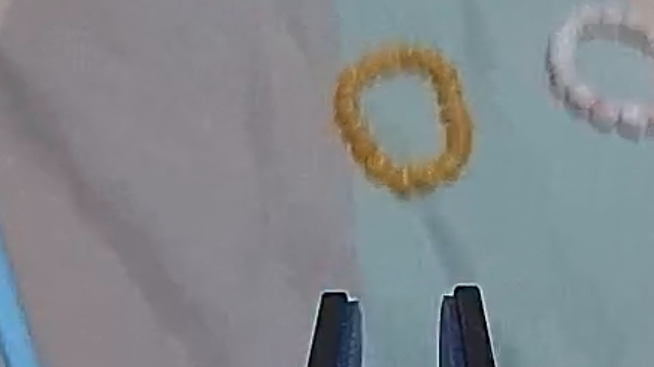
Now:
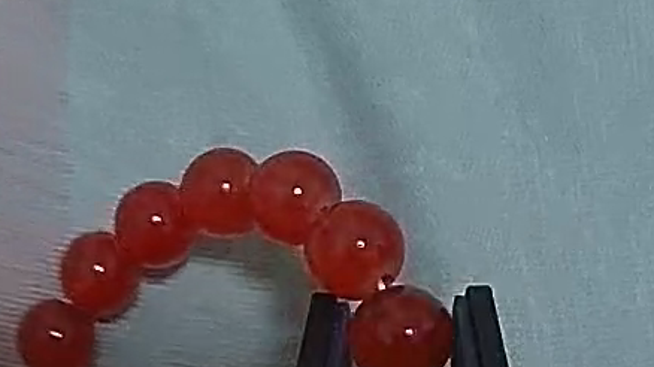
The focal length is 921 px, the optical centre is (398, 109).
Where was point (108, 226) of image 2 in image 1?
out of view
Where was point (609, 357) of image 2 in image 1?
out of view
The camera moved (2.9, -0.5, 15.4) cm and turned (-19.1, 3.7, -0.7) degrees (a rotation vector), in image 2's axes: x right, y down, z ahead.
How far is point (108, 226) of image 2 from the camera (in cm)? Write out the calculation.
In image 1: out of view, so can't triangulate
Depth ≈ 15.0 cm
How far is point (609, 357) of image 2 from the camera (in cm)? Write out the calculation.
In image 1: out of view, so can't triangulate
Depth ≈ 16.4 cm
